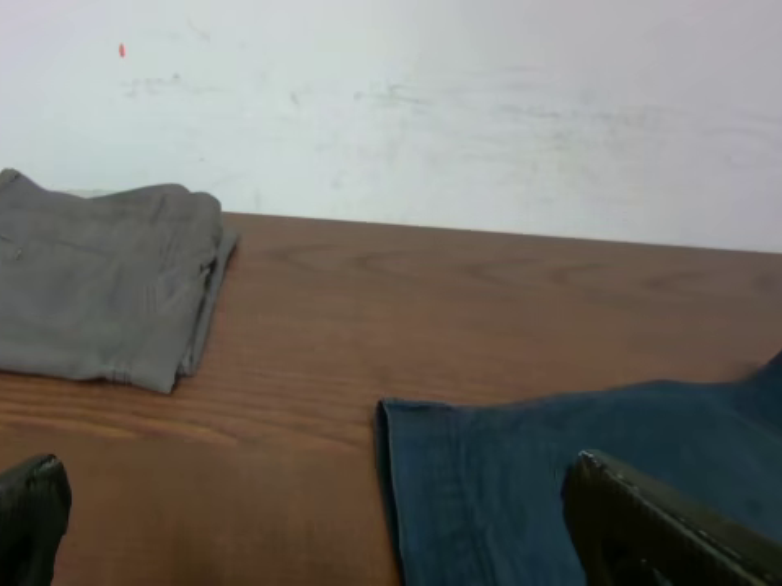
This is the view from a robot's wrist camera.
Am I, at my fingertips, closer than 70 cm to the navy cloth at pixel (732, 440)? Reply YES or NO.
YES
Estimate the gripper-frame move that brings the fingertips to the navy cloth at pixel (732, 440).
right by 27.5 cm, down by 16.7 cm, forward by 19.9 cm
